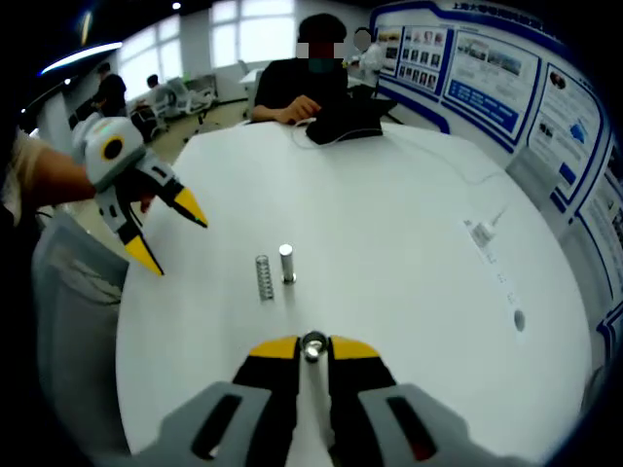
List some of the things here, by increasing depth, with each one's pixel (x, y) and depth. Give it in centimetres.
- metal spring: [266, 288], 21.4 cm
- black laptop: [348, 119], 43.2 cm

